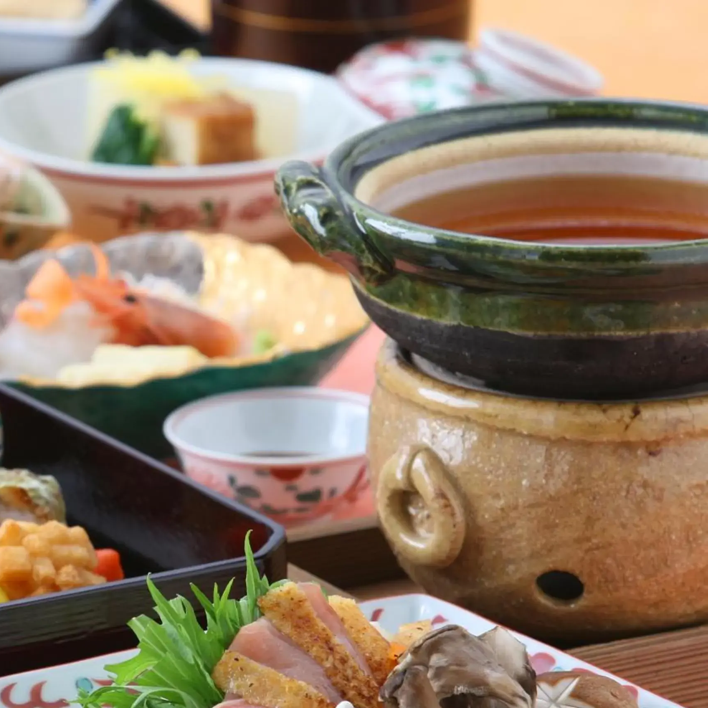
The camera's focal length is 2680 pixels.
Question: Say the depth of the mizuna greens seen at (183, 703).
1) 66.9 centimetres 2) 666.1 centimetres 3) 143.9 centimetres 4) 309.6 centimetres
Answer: 1

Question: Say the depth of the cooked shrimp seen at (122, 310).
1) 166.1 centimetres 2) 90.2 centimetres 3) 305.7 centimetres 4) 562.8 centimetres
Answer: 2

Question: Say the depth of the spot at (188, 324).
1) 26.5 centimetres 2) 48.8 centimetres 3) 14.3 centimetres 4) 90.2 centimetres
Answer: 4

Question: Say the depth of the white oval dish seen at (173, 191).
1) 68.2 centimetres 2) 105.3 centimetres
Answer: 2

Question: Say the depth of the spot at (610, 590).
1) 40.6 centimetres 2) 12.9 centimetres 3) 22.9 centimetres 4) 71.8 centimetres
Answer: 4

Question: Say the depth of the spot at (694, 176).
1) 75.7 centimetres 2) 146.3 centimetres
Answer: 1

